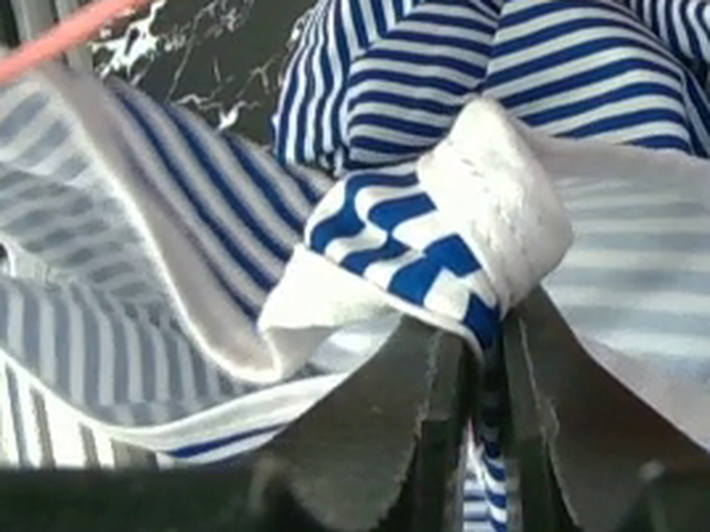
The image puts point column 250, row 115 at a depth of 0.53 meters.
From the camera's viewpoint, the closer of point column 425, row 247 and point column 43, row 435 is point column 425, row 247.
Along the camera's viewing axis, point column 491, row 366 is 0.13 meters out.
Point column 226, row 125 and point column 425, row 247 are 0.42 meters apart.
